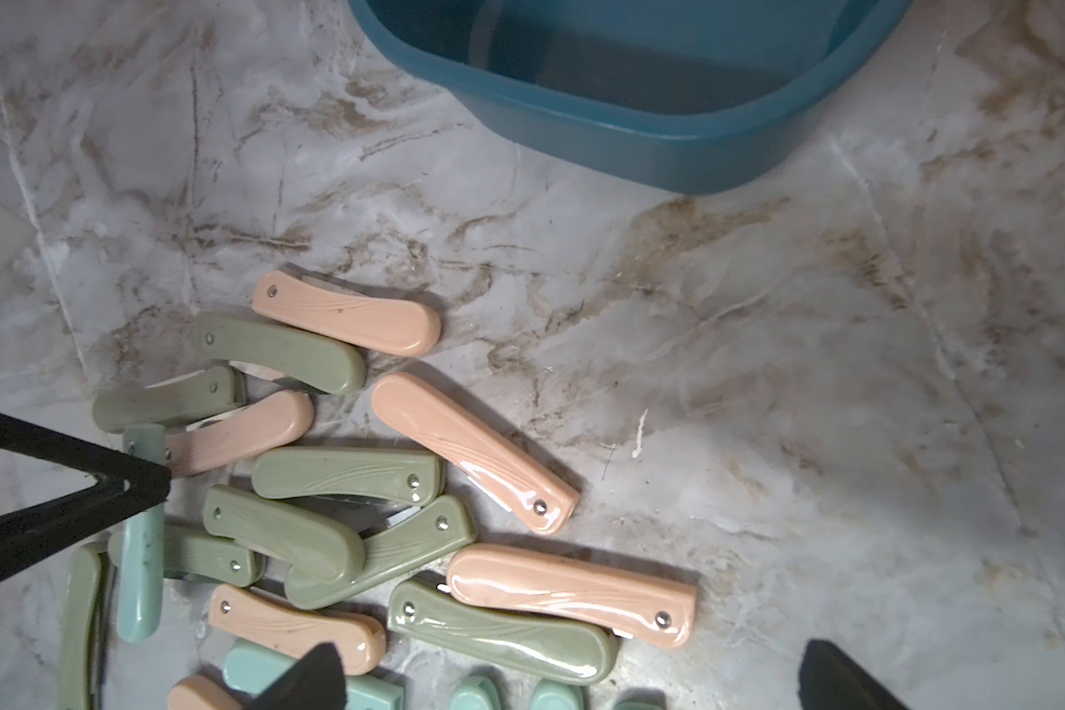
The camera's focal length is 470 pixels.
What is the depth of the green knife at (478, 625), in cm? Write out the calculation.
Real size ≈ 9.7 cm
Edge pixels: (389, 600), (613, 664)
Size in pixels = √((613 − 389)² + (664 − 600)²) = 233 px
Depth = focal length × real size / size in pixels = 470 × 9.7 / 233 = 19.6 cm
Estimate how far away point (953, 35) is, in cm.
15.3
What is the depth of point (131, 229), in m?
0.26
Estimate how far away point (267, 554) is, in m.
0.21
